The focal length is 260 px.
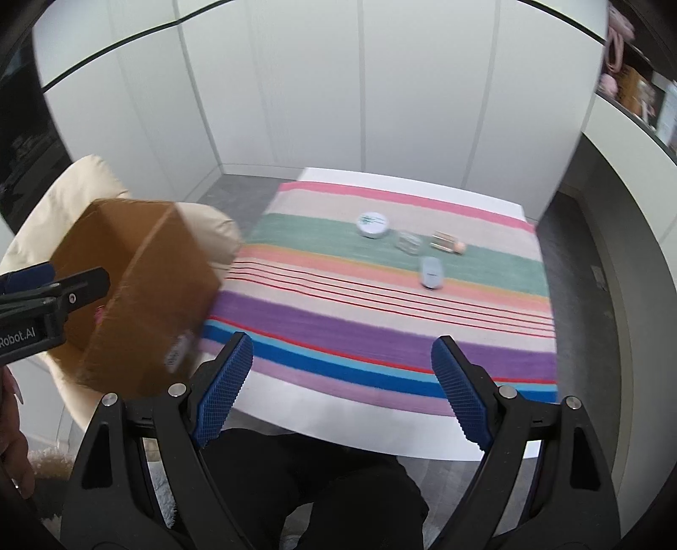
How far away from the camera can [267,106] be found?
39.86 inches

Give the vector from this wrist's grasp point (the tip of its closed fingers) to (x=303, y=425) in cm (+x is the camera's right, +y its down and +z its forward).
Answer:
(-4.9, 16.8, 16.2)

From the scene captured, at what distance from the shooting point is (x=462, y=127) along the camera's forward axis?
828 mm

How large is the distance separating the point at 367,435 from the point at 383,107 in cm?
104.4

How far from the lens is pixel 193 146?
3.761 ft

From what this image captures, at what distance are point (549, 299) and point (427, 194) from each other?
1.113 ft

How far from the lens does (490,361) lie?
0.32 m

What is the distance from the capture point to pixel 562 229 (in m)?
1.06

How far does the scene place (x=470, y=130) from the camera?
823 mm

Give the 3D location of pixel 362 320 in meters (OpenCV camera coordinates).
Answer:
(0.033, 0.077, 0.375)

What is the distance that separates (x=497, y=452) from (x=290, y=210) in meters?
0.53

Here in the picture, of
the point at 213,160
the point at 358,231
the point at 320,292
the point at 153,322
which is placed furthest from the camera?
the point at 213,160

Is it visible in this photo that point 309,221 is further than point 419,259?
Yes

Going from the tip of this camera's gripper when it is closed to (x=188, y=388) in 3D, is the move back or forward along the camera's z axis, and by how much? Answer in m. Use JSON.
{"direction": "back", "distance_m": 0.059}

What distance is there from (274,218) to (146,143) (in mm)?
958

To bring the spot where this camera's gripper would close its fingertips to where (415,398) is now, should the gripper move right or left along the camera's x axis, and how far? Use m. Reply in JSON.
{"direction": "right", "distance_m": 0.098}

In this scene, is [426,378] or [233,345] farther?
[426,378]

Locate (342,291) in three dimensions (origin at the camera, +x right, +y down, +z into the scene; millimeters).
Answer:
(4, 37, 406)

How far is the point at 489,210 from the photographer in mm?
504

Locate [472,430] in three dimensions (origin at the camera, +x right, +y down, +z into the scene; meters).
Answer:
(0.044, 0.054, 0.065)

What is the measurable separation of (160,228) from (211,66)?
1.17 m

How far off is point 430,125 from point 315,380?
979 millimetres

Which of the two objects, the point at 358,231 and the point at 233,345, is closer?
the point at 233,345

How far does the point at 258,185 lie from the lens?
1.35 meters

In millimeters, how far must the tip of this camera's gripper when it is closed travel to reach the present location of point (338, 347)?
236

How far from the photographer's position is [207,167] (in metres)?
1.31

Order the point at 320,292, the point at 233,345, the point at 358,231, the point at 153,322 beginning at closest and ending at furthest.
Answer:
the point at 233,345 → the point at 153,322 → the point at 320,292 → the point at 358,231
